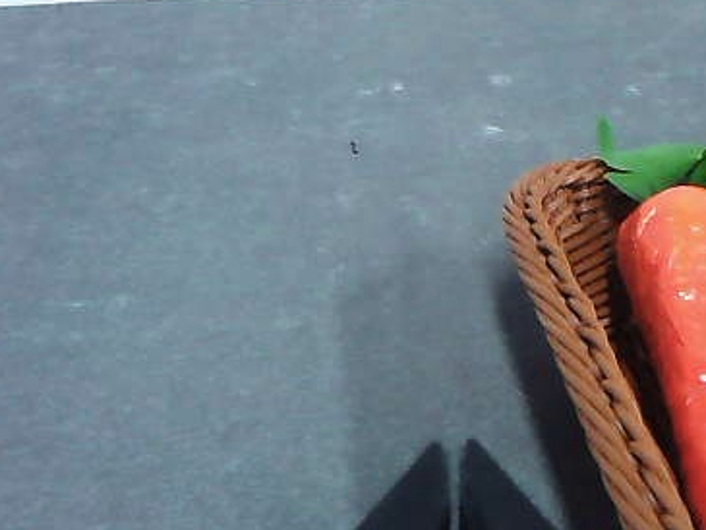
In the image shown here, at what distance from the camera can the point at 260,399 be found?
0.318 m

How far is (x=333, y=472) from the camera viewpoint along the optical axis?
11.26 inches

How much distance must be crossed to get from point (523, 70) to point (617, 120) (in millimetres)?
93

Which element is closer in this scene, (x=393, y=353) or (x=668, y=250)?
(x=668, y=250)

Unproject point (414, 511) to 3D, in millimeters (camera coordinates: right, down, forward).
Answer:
(7, 29, 103)

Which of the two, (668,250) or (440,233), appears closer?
(668,250)

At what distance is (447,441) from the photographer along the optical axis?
292 mm

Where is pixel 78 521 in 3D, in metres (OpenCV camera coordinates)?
(-0.082, 0.077, 0.281)

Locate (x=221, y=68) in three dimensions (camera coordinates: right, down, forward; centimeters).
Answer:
(-8.5, -12.9, 59.1)

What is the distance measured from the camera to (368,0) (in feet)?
2.292

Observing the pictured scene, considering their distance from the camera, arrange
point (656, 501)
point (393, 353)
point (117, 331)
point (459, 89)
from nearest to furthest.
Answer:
point (656, 501), point (393, 353), point (117, 331), point (459, 89)

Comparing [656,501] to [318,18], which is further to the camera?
[318,18]

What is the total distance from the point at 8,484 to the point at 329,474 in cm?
10.1

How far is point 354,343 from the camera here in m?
0.341

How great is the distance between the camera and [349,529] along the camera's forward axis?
26.7 centimetres

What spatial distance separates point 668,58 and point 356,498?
1.352 feet

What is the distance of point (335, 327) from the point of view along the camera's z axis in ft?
1.145

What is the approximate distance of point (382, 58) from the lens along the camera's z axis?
1.940 feet

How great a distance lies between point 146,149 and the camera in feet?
1.616

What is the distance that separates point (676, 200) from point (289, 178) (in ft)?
0.757

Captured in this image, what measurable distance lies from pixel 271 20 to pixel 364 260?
34.3 centimetres

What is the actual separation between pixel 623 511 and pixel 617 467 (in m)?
0.011

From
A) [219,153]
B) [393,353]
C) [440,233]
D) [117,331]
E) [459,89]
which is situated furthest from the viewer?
[459,89]
